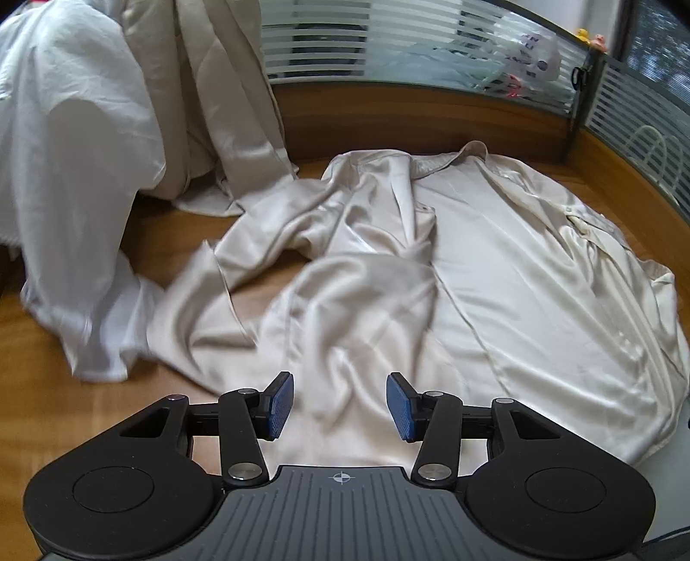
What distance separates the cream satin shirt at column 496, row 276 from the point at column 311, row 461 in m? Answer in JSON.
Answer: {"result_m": 0.231}
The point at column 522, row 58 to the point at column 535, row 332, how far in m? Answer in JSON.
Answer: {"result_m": 0.548}
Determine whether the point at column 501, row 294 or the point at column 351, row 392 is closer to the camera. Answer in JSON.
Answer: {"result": "point at column 351, row 392"}
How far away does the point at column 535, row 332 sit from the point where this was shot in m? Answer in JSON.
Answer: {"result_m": 0.253}
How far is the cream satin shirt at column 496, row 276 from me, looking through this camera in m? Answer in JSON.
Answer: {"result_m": 0.287}
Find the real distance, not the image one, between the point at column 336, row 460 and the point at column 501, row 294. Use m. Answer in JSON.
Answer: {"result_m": 0.202}
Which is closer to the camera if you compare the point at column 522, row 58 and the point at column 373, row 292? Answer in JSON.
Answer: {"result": "point at column 373, row 292"}
